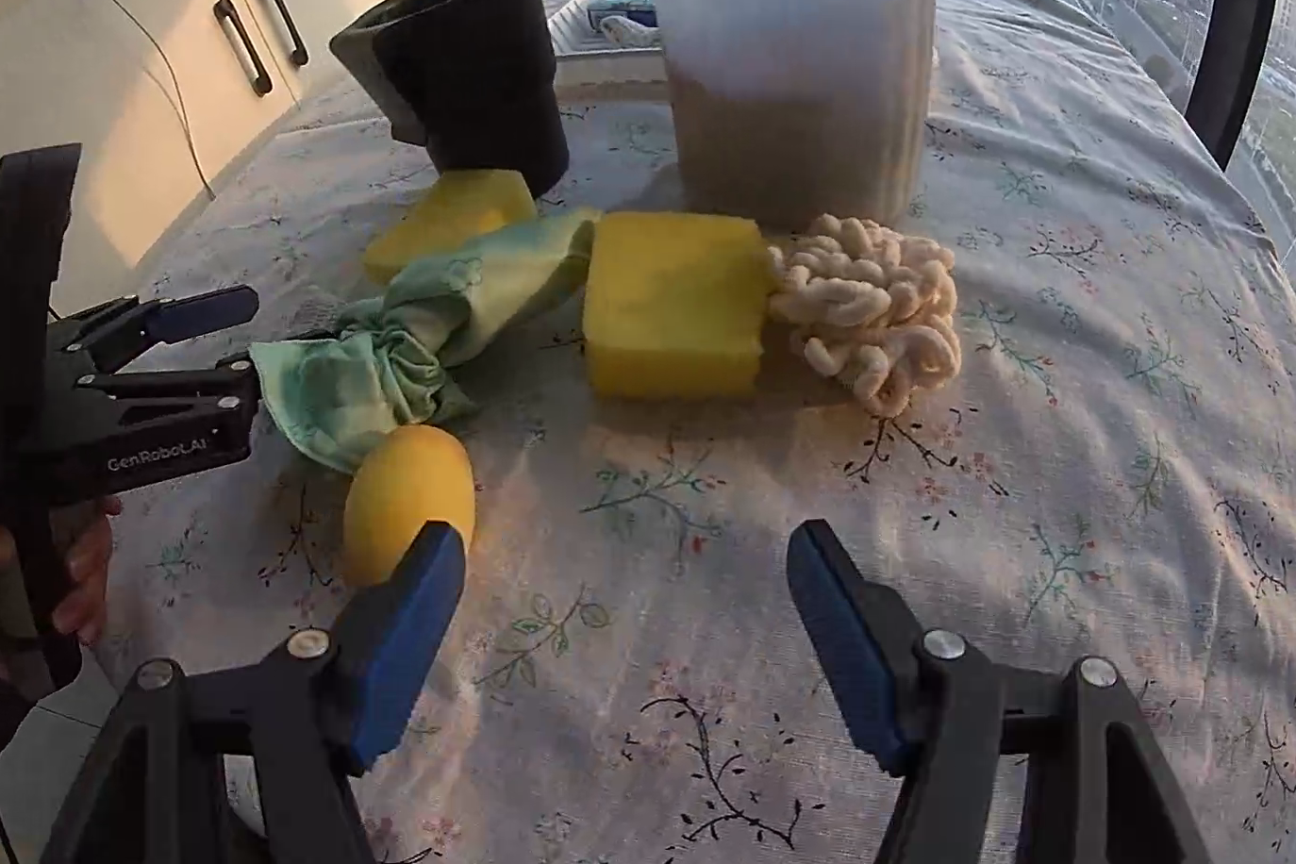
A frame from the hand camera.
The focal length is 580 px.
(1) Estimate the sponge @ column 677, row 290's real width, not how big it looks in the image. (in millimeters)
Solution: The physical width of the sponge @ column 677, row 290 comes out to 58 millimeters.
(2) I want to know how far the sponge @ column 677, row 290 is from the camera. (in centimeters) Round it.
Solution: Along the camera's viewing axis, the sponge @ column 677, row 290 is 19 centimeters out.
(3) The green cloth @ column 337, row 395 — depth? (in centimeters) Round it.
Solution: From the lens, the green cloth @ column 337, row 395 is about 17 centimeters away.
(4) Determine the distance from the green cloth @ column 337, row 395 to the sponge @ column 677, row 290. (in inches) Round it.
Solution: Taking depth into account, the green cloth @ column 337, row 395 and the sponge @ column 677, row 290 are 5 inches apart.
